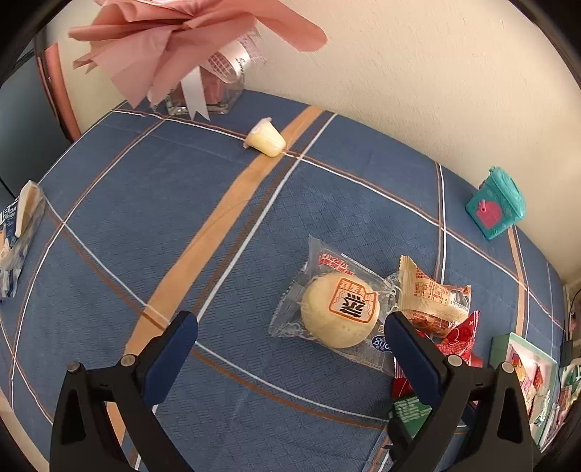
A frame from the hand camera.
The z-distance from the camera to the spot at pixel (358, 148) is 27 centimeters.
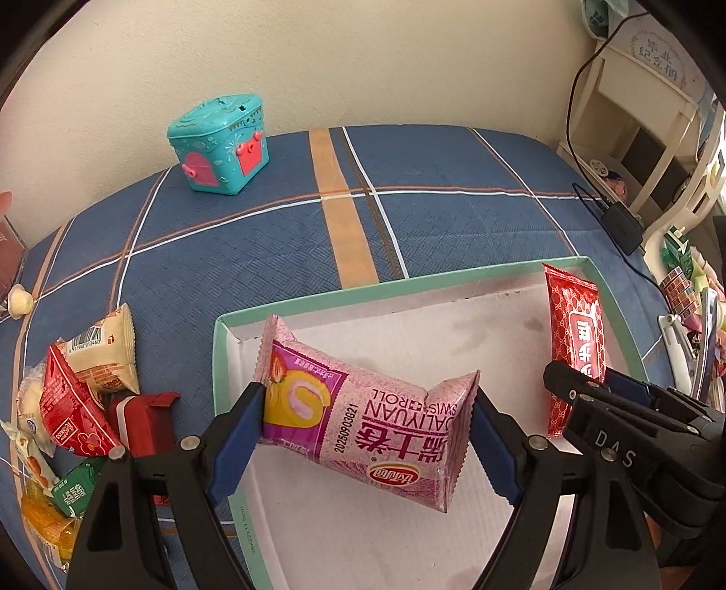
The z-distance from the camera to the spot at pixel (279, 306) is 15 centimeters.
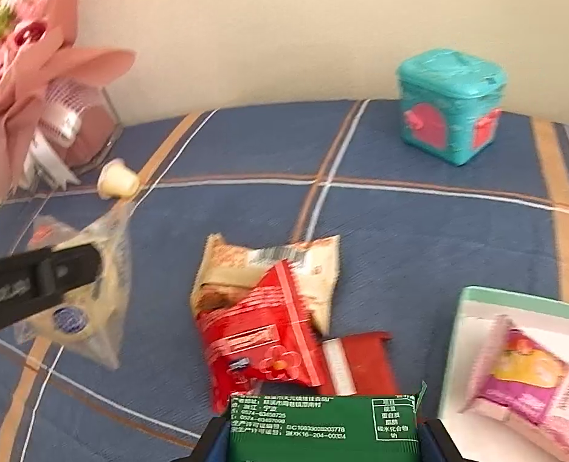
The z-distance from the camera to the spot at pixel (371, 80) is 43 centimeters.
